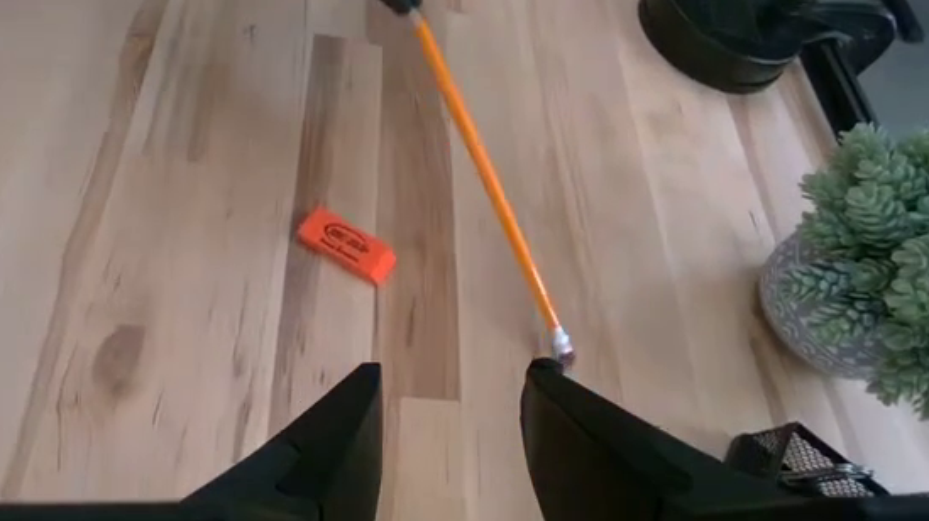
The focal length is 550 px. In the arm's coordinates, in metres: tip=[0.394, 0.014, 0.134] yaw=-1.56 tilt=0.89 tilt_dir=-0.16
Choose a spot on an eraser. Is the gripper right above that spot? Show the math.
Eraser: pixel (330, 235)
Spot straight below the gripper: (367, 496)
Offset right in the picture ≈ -0.024 m
Offset up in the picture ≈ 0.119 m
Picture right, in the arm's axes = (cos(yaw), sin(yaw)) = (cos(-1.56), sin(-1.56)) = (0.011, -1.000)
Picture up, in the arm's axes = (-sin(yaw), cos(yaw)) = (1.000, 0.011)
Move = offset right * picture right + offset up * picture up = -0.024 * (0.011, -1.000) + 0.119 * (1.000, 0.011) = (0.119, 0.025) m
New position = tip + move = (0.394, 0.014) + (0.119, 0.025) = (0.513, 0.039) m
Length of the move = sqrt(0.119^2 + 0.025^2) = 0.122 m
Lined up (within 0.02 m)? 0.122 >= 0.02, so no
